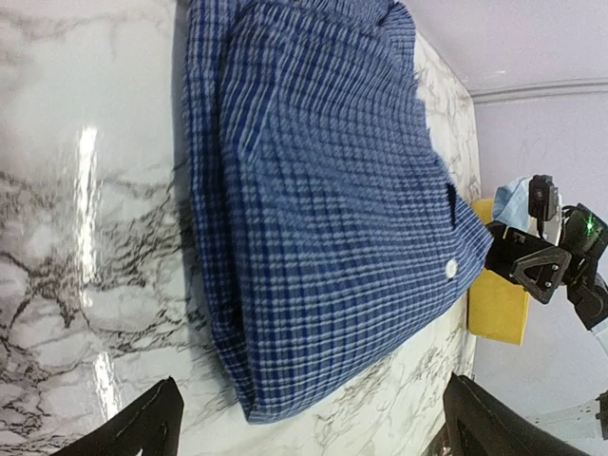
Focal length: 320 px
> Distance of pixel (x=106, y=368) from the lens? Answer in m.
About 0.122 meters
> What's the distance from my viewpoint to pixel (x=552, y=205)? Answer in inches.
About 12.2 inches
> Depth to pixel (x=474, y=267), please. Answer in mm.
About 258 millimeters
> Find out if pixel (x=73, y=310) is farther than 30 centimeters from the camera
No
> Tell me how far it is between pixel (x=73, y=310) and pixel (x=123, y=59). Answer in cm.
About 12.1 centimeters
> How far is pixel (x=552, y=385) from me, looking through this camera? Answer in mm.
About 578 millimeters
